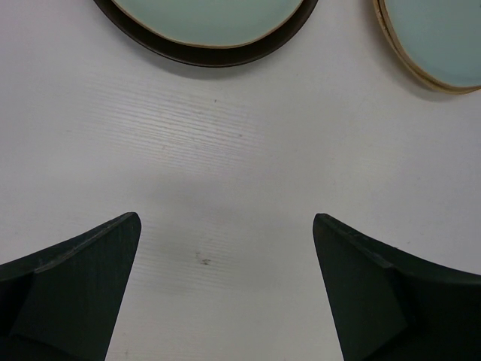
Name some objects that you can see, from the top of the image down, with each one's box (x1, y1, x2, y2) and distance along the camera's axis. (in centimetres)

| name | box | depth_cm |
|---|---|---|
| dark brown plate | [94, 0, 318, 68] | 25.0 |
| light green plate | [113, 0, 302, 48] | 25.6 |
| light green plate | [384, 0, 481, 87] | 30.8 |

